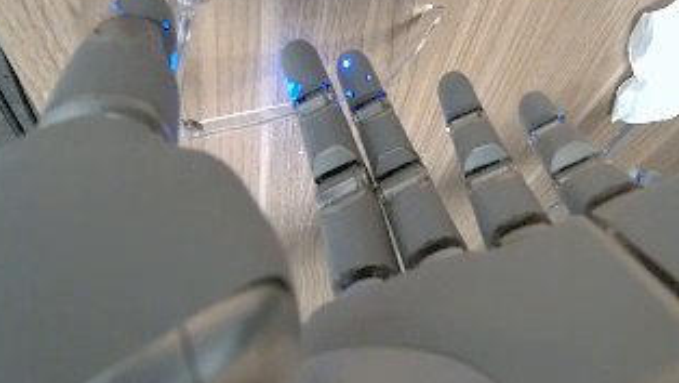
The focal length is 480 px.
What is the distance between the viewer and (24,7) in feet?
0.647

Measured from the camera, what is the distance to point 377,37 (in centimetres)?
26.0

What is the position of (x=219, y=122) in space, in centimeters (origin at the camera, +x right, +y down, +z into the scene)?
(-6.9, -3.8, 28.6)

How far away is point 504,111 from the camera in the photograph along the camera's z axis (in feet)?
1.204

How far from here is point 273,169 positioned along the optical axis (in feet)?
1.135

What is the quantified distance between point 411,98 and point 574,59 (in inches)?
4.92

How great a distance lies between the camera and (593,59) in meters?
0.338

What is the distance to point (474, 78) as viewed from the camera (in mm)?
319

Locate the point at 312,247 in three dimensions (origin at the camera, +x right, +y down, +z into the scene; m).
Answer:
(-0.025, 0.049, 0.482)

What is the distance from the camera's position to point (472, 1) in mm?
256

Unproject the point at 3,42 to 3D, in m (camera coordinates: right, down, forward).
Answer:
(-0.140, -0.058, 0.208)

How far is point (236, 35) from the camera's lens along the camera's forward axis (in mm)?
236

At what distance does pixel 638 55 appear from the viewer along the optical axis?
0.325 meters
